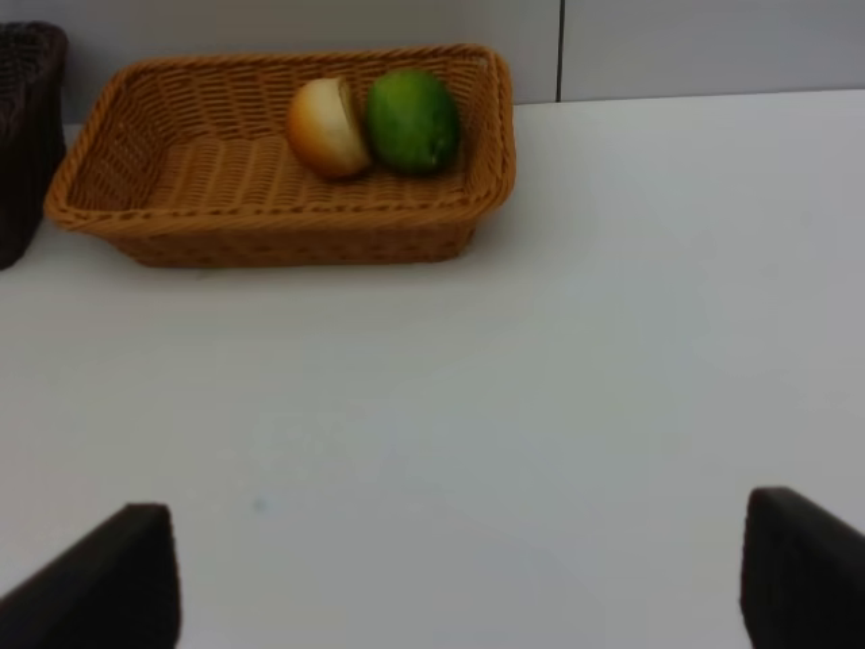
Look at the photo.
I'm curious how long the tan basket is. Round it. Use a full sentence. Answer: The object referred to as the tan basket is roughly 28 cm long.
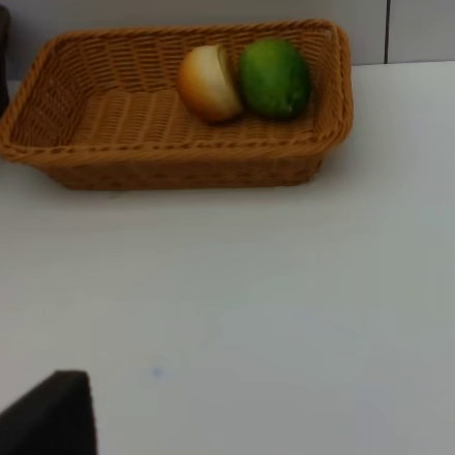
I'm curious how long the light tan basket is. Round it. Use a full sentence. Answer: The object referred to as the light tan basket is roughly 28 cm long.
